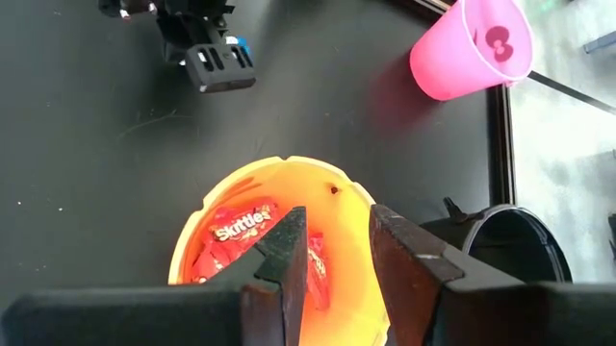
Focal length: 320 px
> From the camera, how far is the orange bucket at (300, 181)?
Approximately 26.5 cm.
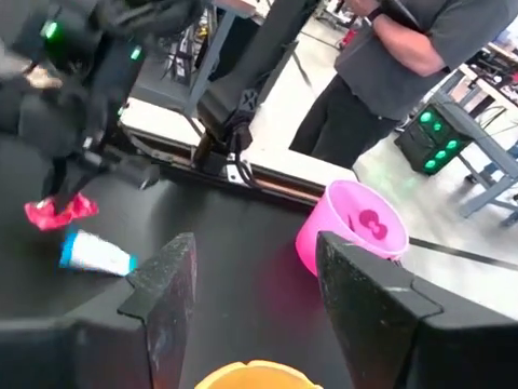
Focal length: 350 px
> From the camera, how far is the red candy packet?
Approximately 42.1 cm.
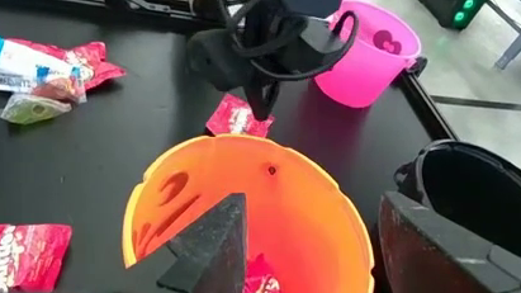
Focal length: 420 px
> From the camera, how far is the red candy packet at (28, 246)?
Approximately 33.1 cm.
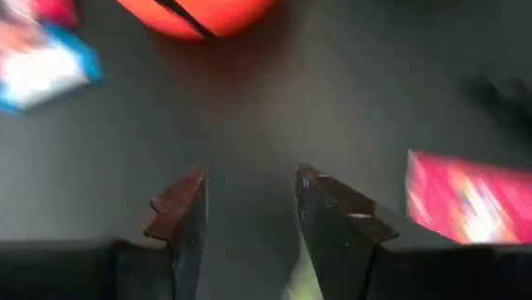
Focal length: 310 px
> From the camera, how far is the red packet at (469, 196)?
Approximately 20.1 cm.
